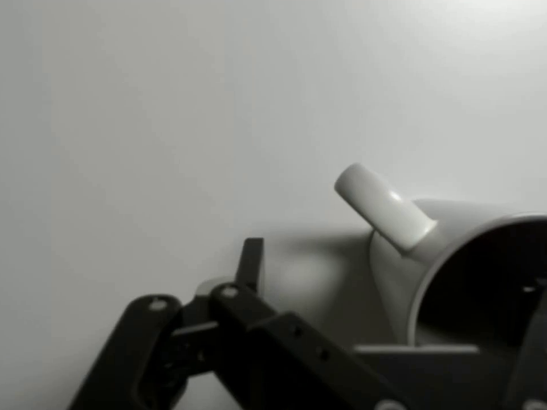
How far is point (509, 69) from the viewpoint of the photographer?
0.808ft

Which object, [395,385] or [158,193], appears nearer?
[395,385]

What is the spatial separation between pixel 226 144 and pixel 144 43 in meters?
0.080

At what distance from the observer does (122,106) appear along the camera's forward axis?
264 millimetres

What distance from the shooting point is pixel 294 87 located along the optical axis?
0.255 meters

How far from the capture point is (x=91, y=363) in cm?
27.5

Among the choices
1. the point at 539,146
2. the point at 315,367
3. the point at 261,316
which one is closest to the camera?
the point at 315,367

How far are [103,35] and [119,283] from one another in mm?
154

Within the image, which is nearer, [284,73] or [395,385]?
[395,385]

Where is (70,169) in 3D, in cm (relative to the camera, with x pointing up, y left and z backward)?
(2.2, 12.7, -26.9)

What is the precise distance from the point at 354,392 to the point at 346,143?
0.197 metres

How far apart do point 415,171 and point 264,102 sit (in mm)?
102

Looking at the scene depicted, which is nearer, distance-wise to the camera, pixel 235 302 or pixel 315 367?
pixel 315 367

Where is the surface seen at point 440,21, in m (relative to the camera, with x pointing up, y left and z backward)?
(0.110, -0.100, -0.247)

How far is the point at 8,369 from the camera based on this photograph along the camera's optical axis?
0.923 feet

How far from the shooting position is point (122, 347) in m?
0.096

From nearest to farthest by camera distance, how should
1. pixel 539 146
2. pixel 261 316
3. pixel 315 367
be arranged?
1. pixel 315 367
2. pixel 261 316
3. pixel 539 146

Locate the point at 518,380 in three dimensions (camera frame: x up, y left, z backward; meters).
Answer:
(-0.032, -0.045, -0.074)

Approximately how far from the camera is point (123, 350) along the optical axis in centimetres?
9.5

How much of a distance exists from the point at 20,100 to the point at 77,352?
16.4 cm

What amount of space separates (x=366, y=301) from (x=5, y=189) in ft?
0.782

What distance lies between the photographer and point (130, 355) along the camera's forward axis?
93 millimetres

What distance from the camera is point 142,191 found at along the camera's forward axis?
0.870 ft
